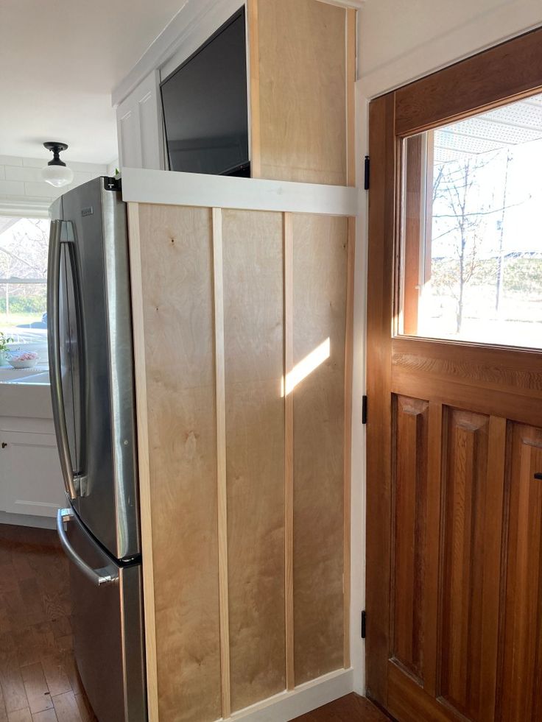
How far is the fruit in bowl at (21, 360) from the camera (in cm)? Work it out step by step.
Opposite edges: (8, 360), (37, 360)
Real span ≈ 19.9 cm
Span in pixels = 37 − 8 = 29 px
Focal length ≈ 580 px
Depth = focal length × real span / span in pixels = 580 × 19.9 / 29 = 398.0 cm
